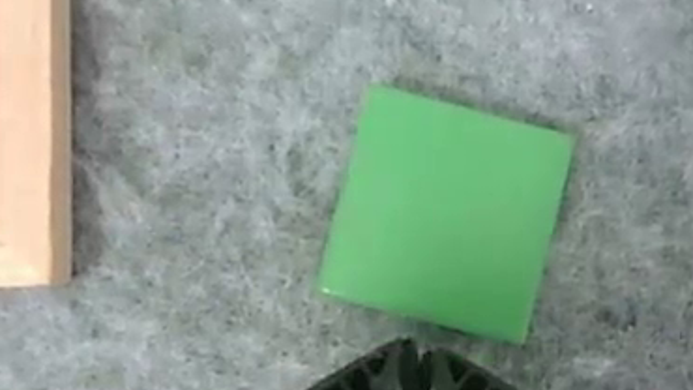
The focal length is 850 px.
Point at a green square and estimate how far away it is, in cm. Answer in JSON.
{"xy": [448, 216], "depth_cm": 14.1}
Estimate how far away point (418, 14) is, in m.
0.14
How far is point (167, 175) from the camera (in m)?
0.14
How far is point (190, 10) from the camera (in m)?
0.14
